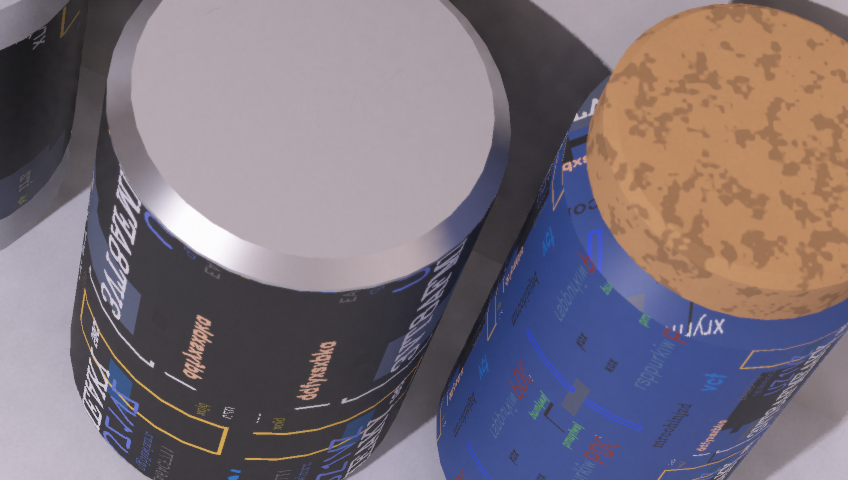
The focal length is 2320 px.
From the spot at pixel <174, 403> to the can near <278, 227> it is 2.6 inches.
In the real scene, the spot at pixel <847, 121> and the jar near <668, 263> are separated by 1.7 inches, point to point.
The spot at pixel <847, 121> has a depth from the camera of 15.8 inches.
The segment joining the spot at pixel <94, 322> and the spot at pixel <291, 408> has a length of 1.8 inches.
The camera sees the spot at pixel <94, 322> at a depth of 18.1 inches.
